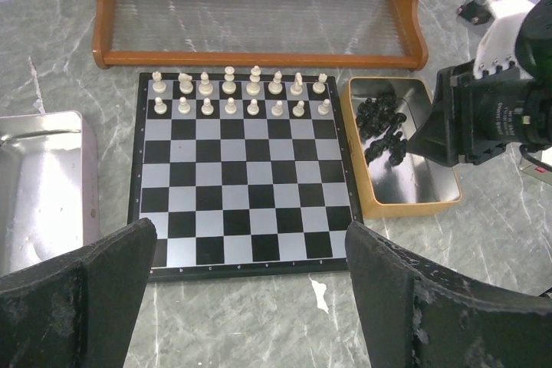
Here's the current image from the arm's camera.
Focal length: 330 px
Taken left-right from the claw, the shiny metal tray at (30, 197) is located 0.27 metres to the left.
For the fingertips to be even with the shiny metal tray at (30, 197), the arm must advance 0.15 metres.
